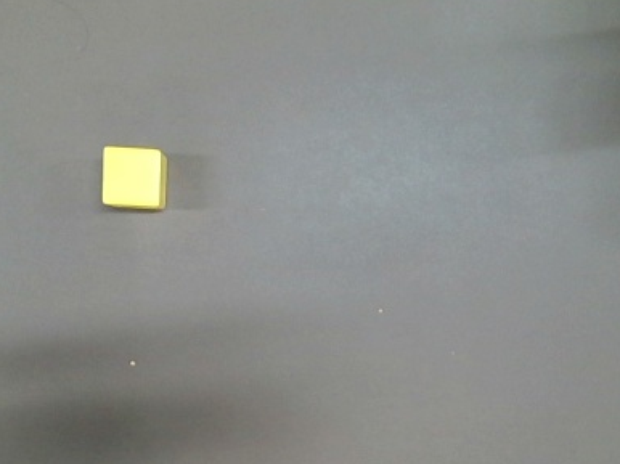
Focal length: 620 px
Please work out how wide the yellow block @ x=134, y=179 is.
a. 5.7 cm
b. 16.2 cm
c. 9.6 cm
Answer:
a
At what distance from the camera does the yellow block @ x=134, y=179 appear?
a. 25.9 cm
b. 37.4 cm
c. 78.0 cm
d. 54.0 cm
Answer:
d
